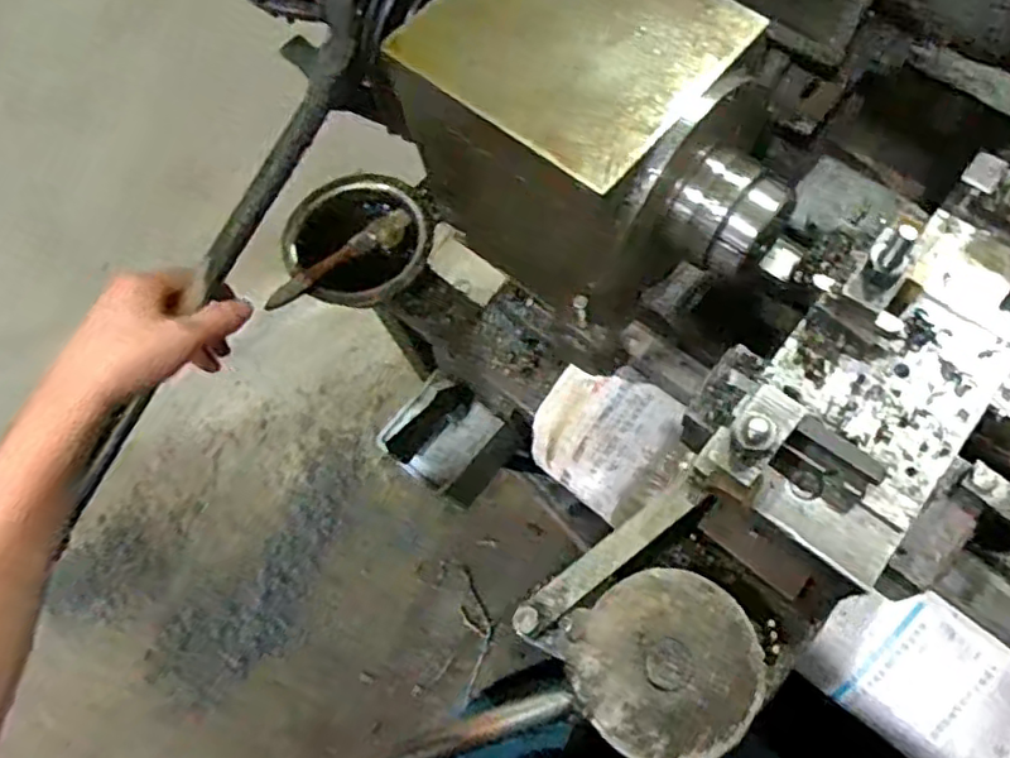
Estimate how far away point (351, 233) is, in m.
0.66
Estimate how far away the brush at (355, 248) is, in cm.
66.6
